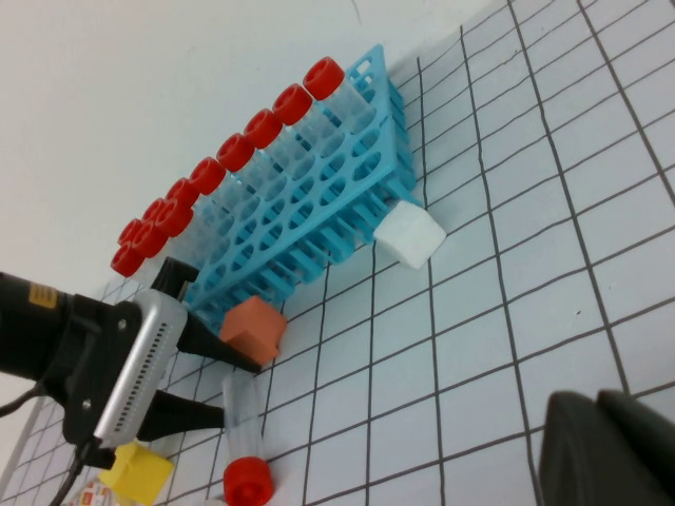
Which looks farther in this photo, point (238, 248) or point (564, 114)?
point (238, 248)

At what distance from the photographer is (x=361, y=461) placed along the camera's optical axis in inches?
14.35

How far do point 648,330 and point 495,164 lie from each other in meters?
0.177

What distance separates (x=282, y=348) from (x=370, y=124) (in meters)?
0.183

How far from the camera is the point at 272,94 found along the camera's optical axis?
0.668 m

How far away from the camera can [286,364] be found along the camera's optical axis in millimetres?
467

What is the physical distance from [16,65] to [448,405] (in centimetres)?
57.3

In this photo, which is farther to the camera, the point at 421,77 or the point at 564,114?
the point at 421,77

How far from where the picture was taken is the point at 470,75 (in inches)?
20.81

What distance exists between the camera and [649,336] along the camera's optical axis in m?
0.292

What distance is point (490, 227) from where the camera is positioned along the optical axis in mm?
405

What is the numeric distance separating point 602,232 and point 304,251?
0.222 meters

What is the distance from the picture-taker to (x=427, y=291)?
1.343ft

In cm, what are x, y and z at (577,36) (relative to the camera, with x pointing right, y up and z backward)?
(17.8, 16.2, -46.3)

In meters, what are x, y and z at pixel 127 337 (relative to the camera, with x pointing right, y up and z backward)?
(-0.113, -0.043, -0.358)

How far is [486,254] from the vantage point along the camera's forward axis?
0.393m

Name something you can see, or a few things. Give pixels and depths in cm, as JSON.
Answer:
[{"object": "small orange cube", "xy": [253, 329], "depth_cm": 46.4}]

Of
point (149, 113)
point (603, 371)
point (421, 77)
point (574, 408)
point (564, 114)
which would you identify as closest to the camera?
point (574, 408)
